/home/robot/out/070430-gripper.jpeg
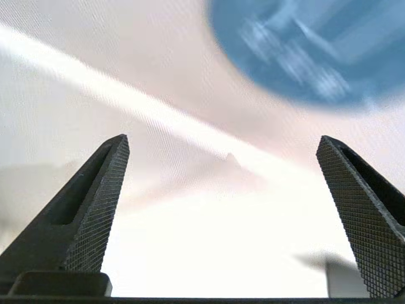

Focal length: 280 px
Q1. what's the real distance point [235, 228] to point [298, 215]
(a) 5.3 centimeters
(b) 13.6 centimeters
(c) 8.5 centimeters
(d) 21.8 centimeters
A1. (c)

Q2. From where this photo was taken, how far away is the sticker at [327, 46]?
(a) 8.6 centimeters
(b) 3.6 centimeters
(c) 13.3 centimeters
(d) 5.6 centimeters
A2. (c)

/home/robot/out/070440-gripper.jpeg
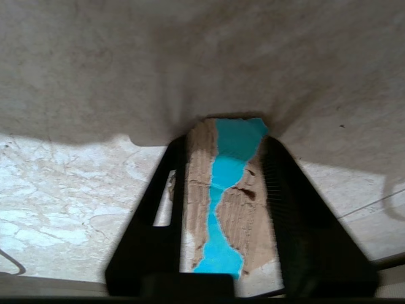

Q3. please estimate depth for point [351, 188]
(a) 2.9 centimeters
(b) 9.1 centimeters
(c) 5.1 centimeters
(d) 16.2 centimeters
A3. (d)

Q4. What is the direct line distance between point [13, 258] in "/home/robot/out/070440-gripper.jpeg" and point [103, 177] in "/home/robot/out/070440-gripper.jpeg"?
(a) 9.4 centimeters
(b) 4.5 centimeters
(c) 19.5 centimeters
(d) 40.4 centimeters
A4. (c)

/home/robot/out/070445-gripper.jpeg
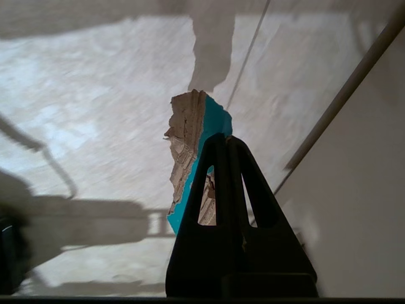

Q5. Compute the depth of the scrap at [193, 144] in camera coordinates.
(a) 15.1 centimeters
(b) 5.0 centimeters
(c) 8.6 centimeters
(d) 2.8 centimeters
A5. (a)

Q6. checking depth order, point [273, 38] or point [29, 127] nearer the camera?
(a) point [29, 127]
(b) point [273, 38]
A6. (b)

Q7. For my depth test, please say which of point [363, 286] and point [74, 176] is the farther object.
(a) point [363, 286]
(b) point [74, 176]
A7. (b)

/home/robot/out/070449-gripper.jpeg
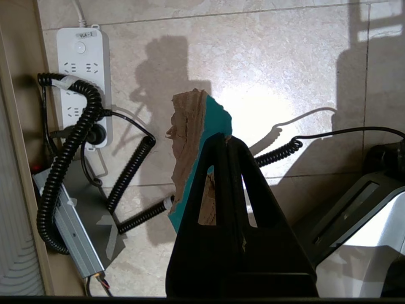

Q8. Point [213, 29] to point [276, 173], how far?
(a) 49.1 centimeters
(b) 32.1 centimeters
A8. (b)

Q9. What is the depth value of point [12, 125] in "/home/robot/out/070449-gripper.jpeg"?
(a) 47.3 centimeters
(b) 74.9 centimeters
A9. (a)

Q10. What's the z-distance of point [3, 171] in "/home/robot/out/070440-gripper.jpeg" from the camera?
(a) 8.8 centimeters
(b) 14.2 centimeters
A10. (b)

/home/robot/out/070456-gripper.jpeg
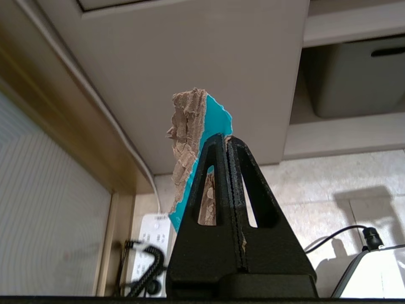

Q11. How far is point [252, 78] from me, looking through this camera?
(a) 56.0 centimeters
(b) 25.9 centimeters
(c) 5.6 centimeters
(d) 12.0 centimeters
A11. (a)

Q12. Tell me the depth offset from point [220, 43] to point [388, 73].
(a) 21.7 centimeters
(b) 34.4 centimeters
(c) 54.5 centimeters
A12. (a)

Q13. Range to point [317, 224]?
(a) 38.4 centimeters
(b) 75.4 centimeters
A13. (b)

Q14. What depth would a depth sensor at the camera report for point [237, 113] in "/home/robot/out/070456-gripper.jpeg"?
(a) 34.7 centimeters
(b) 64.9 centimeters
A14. (b)

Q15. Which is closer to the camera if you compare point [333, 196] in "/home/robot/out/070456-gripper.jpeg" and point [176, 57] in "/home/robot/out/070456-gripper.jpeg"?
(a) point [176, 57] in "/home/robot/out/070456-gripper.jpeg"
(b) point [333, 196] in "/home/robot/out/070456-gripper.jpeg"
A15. (a)

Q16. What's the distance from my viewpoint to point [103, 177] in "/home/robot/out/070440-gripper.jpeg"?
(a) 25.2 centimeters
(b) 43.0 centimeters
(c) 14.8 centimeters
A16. (c)

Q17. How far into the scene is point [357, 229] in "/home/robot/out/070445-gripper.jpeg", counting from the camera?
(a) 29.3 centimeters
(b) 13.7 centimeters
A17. (a)

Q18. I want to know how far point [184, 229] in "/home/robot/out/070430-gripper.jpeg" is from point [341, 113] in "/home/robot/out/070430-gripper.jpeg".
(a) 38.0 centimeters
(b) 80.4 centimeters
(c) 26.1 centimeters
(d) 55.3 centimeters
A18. (c)

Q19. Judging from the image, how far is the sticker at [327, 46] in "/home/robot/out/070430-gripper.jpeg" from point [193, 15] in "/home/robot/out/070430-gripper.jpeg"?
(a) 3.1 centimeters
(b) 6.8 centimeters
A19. (b)

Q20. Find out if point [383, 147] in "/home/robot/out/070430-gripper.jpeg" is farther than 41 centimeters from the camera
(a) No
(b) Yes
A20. (a)

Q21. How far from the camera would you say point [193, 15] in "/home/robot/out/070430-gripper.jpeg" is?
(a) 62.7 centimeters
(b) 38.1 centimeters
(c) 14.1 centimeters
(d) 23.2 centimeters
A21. (c)

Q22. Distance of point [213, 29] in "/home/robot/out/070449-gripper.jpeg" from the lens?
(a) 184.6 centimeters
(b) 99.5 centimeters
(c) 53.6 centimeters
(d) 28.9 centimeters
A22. (c)

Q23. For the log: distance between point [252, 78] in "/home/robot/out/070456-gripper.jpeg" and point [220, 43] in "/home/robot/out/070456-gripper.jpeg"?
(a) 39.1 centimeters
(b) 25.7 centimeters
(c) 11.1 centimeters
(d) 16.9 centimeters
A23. (c)

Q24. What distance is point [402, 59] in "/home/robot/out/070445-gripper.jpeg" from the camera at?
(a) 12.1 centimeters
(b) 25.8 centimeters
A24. (b)

